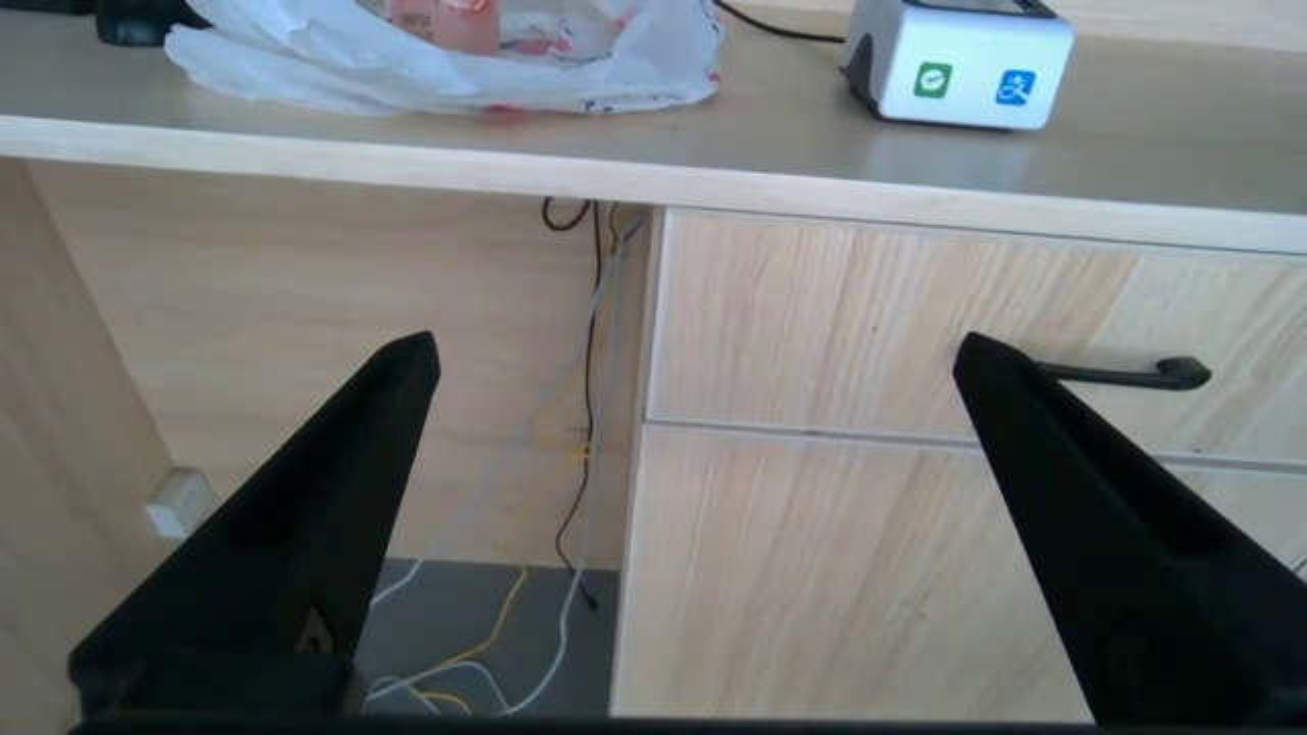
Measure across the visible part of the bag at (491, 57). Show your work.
Real size: about 28.1 cm
Opposite edges: (170, 57), (715, 57)
Apparent size = 715 - 170 = 545 px
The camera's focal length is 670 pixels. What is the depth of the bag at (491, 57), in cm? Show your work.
Distance = focal length * real size / apparent size = 670 * 28.1 / 545 = 34.5 cm
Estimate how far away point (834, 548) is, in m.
0.46
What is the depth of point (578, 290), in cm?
84.9
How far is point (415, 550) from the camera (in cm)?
117.3
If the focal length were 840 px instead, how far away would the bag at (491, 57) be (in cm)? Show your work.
Distance = focal length * real size / apparent size = 840 * 28.1 / 545 = 43.3 cm
